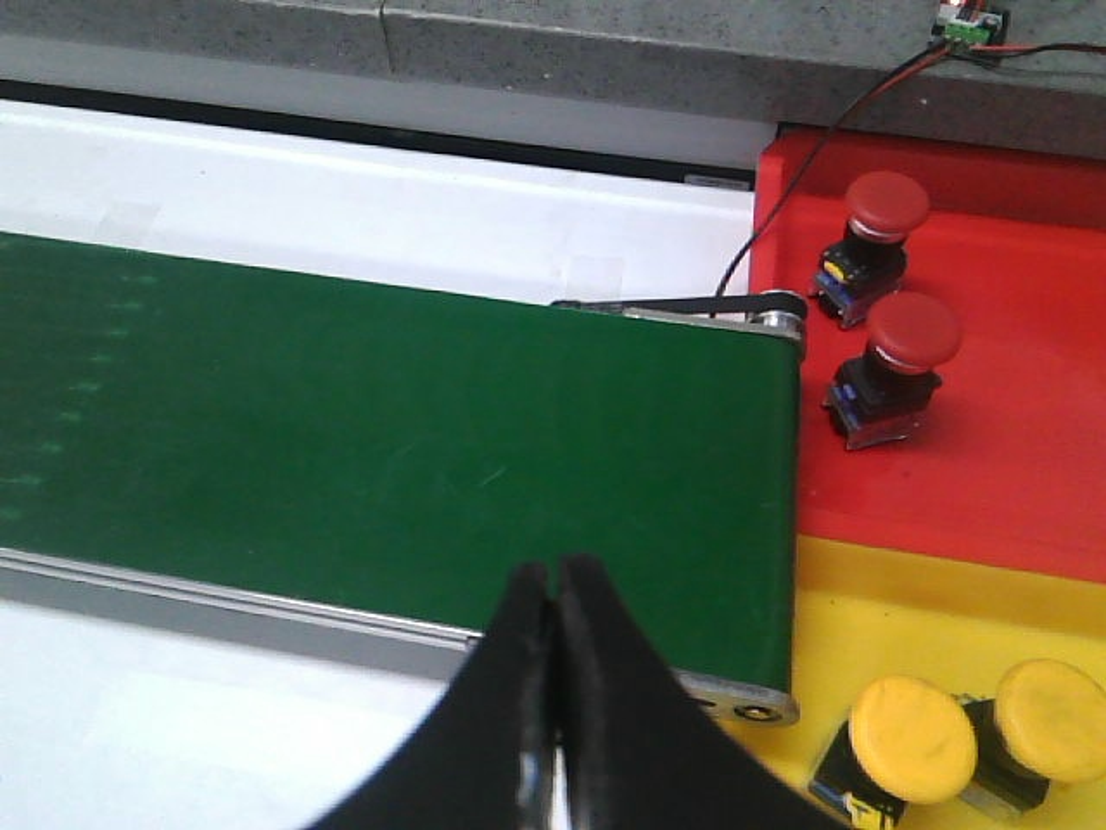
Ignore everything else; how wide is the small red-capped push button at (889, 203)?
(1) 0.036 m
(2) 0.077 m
(1)
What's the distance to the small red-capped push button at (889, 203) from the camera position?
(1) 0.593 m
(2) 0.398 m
(2)
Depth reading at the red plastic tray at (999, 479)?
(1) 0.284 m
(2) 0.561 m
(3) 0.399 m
(3)
